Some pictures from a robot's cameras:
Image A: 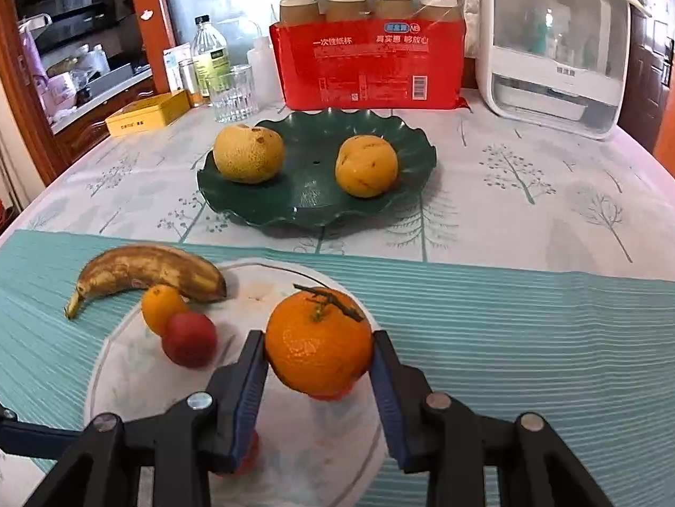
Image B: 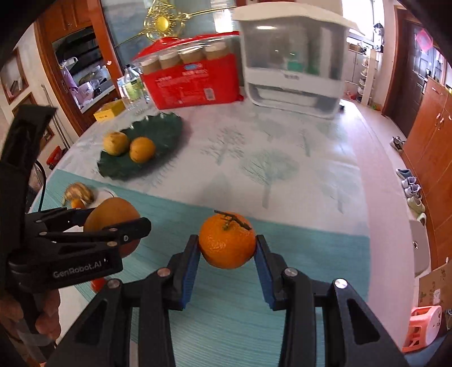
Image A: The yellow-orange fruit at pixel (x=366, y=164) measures 0.054 meters across.
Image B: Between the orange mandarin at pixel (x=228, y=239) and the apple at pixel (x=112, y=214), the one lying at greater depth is the apple.
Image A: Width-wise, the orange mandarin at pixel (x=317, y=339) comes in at 0.038 meters.
